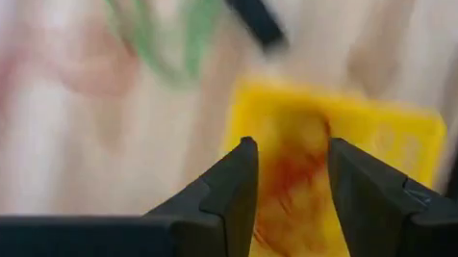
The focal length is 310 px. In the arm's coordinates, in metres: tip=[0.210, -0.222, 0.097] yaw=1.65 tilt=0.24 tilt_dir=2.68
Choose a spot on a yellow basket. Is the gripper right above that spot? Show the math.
Yellow basket: at (289, 116)
Spot straight below the gripper: (262, 103)
Offset right in the picture: about 0.018 m
Offset up in the picture: about -0.009 m
Picture right, in the arm's axes = (cos(yaw), sin(yaw)) = (cos(1.65), sin(1.65)) = (-0.079, 0.997)
Picture up, in the arm's axes = (-sin(yaw), cos(yaw)) = (-0.997, -0.079)
Move = offset right * picture right + offset up * picture up = 0.018 * (-0.079, 0.997) + (-0.009) * (-0.997, -0.079) = (0.008, 0.019) m
Goal = tip + move = (0.210, -0.222) + (0.008, 0.019) = (0.218, -0.203) m
Length of the move = sqrt(0.008^2 + 0.019^2) = 0.021 m
Lined up (within 0.02 m)? 0.021 >= 0.02, so no
